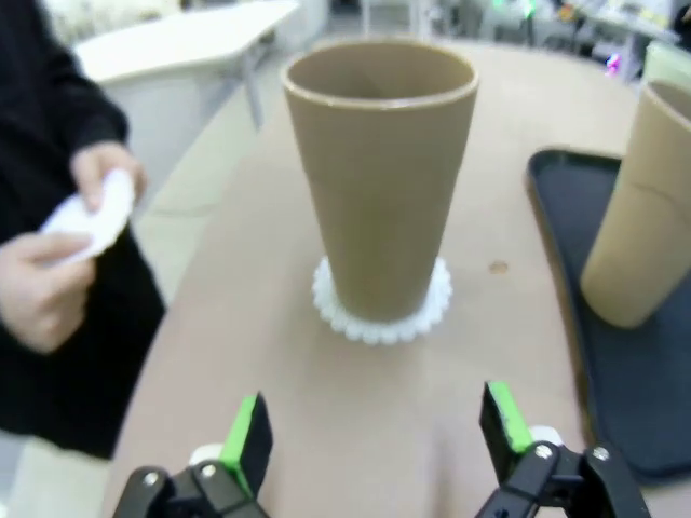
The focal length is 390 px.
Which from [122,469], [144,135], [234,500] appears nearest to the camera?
[234,500]

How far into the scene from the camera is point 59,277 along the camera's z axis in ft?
0.69

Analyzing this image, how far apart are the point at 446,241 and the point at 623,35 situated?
95.57 inches

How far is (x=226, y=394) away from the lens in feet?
0.75

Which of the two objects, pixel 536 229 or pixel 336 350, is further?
pixel 536 229

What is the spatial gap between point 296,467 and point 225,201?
24.8cm

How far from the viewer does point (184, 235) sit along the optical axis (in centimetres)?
152.8

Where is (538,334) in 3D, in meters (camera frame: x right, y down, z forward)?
(0.131, 0.047, 0.242)

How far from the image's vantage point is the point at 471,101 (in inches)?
5.62

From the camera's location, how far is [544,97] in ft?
1.58

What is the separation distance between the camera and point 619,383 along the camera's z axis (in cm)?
20.7

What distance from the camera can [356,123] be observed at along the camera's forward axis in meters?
0.13

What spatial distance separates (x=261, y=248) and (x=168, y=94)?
2.73 metres

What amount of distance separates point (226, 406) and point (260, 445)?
0.13 metres

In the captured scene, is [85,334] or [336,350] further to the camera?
[85,334]

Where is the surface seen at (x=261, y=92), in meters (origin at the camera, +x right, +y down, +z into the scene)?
(-0.564, -1.177, 2.475)

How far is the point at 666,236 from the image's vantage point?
0.17 m
